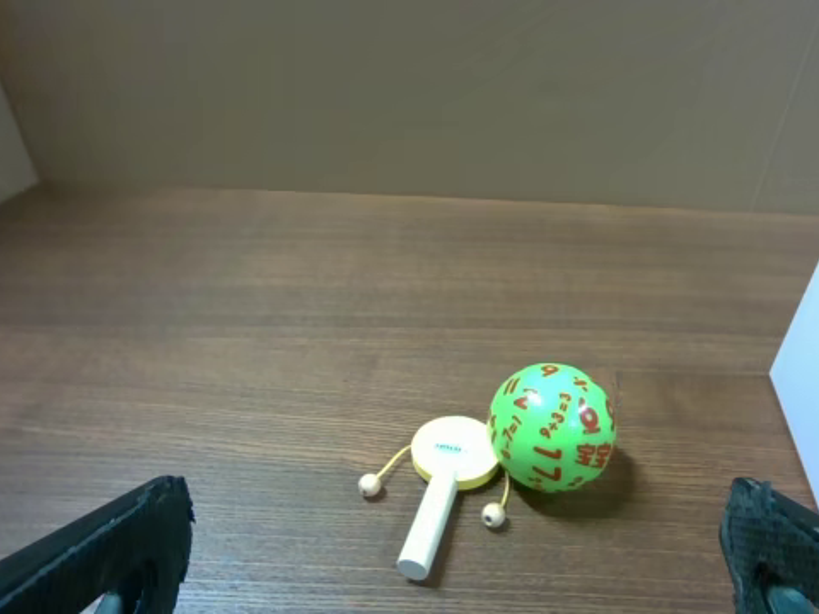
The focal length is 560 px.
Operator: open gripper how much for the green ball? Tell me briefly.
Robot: I'd estimate 2.4in.
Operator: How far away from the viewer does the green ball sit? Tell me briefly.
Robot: 10.3in from the camera.
